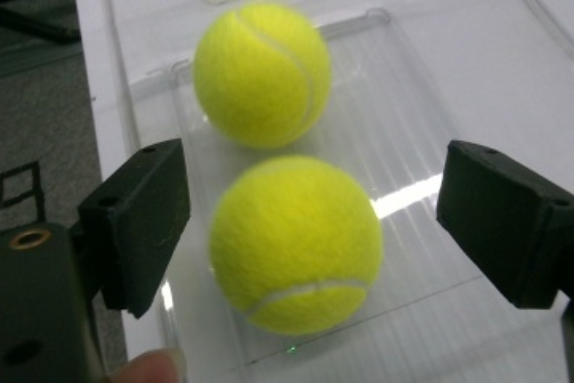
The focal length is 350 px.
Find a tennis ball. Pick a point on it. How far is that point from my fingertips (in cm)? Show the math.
Where the fingertips would meet: pixel (306, 176), depth ≈ 10.8 cm
Tennis ball: pixel (262, 71), depth ≈ 14.5 cm
Ahead = object depth - fingertip depth = 14.5 - 10.8 = 3.7 cm
Right of the fingertips ≈ -1.7 cm
Down from the fingertips ≈ -4.6 cm
Distance = √(ahead² + right² + down²) = √(3.7² + (-1.7)² + (-4.6)²) = 6.1 cm
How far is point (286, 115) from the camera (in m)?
0.154
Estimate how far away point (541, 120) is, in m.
0.196
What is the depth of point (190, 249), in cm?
17.6
